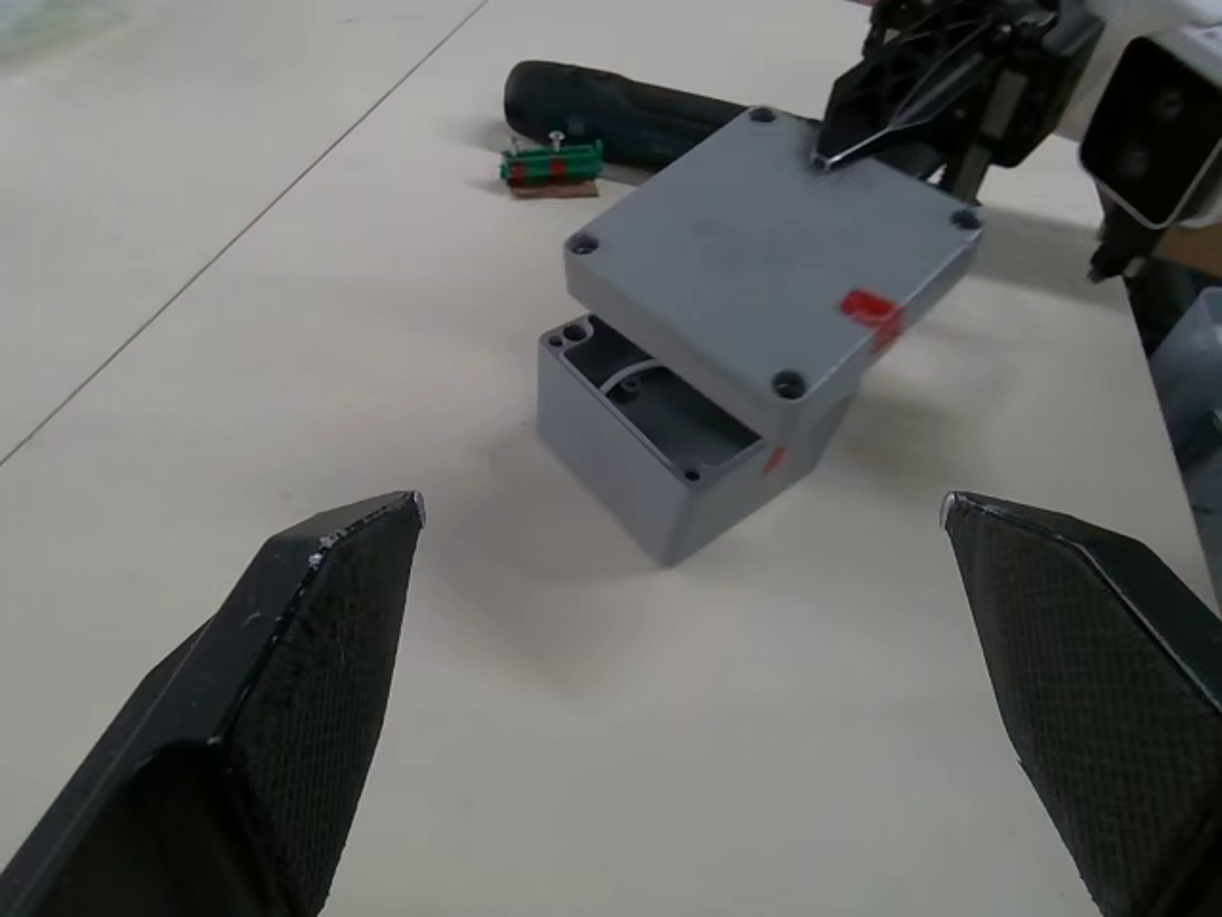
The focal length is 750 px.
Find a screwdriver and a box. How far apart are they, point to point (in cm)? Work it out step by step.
Screwdriver: pixel (611, 113), depth ≈ 34.9 cm
Box: pixel (661, 449), depth ≈ 20.8 cm
Difference in the image plane ≈ 16.1 cm
Depth difference = 34.9 - 20.8 = 14.1 cm
Straight-line distance = √(difference in the image plane² + depth difference²) = √(16.1² + 14.1²) = 21.4 cm
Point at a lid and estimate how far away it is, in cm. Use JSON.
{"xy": [776, 266], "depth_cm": 18.2}
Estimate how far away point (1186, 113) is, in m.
0.203
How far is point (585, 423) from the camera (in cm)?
22.6
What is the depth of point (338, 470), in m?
0.238
